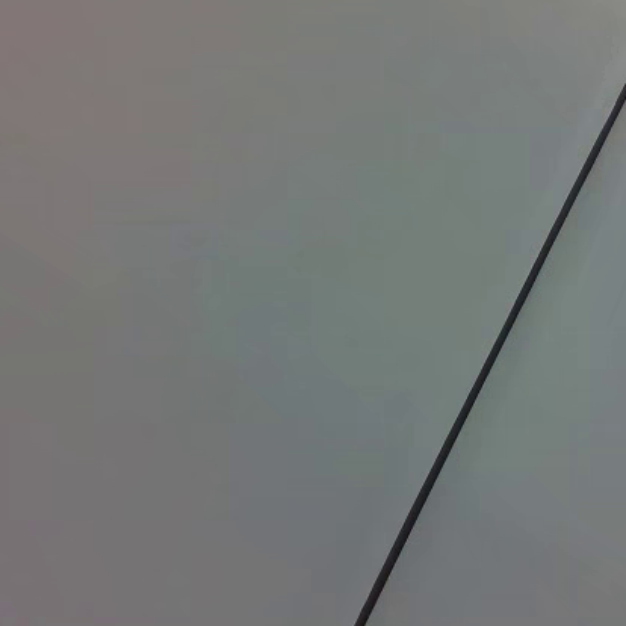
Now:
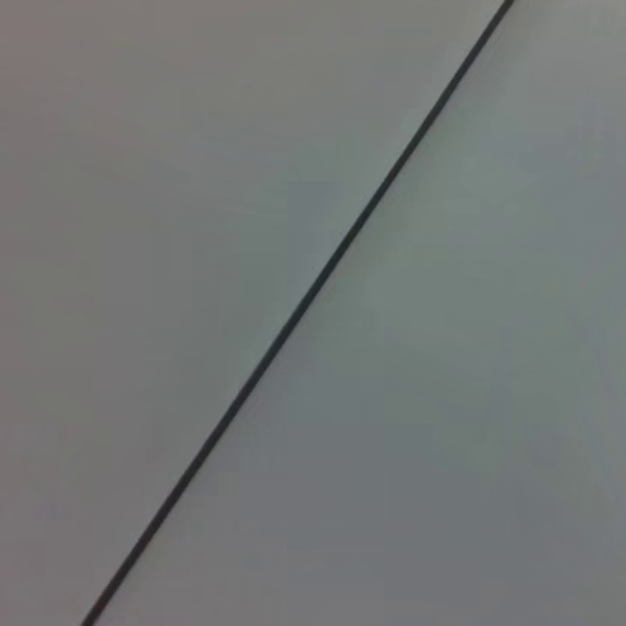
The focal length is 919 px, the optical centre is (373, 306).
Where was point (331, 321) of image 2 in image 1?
[455, 511]
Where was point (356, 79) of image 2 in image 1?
[451, 267]
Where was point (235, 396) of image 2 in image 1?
[369, 599]
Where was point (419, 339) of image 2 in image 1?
[545, 521]
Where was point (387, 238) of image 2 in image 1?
[500, 420]
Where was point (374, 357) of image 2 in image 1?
[502, 545]
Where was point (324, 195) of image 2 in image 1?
[434, 384]
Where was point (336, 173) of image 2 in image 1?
[443, 361]
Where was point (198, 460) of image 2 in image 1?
out of view
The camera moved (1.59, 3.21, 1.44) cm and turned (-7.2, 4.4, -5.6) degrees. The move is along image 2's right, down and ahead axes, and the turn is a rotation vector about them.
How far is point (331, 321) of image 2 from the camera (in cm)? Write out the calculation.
Match in image 1: (455, 511)
Lens distortion: small
Without the rotation = (455, 511) rotated by (7.2, -4.4, 5.6) degrees = (369, 396)
Disparity in y = 396 - 321 = 75 px
Pixels from centre = 396 - 306 = 90 px
Depth = (focal length × move down - pixels from centre × move ahead) / disparity = (919 × 3.21 - 90 × 1.44) / 75 = (2949.99 - 129.6) / 75 = 2820.39 / 75 = 37.6 cm
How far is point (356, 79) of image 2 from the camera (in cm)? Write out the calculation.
Match in image 1: (451, 267)
Lens distortion: small
Without the rotation = (451, 267) rotated by (7.2, -4.4, 5.6) degrees = (390, 155)
Disparity in y = 155 - 79 = 76 px
Pixels from centre = 155 - 306 = -151 px
Depth = (focal length × move down - pixels from centre × move ahead) / disparity = (919 × 3.21 - (-151) × 1.44) / 76 = (2949.99 - (-217.44)) / 76 = 3167.43 / 76 = 41.7 cm
